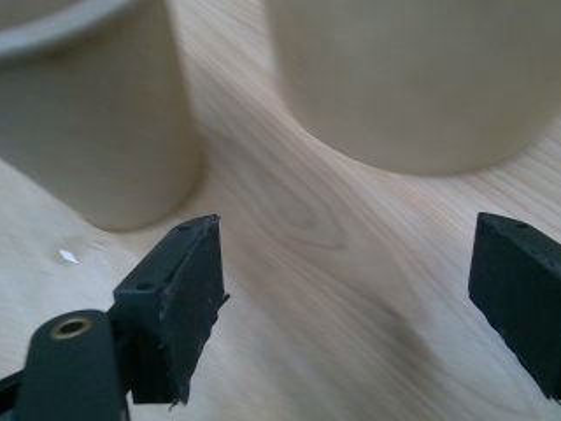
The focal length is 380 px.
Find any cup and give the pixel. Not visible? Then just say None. 74,113
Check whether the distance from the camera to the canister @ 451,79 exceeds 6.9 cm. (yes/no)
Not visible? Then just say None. Yes.
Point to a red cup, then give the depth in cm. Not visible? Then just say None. None
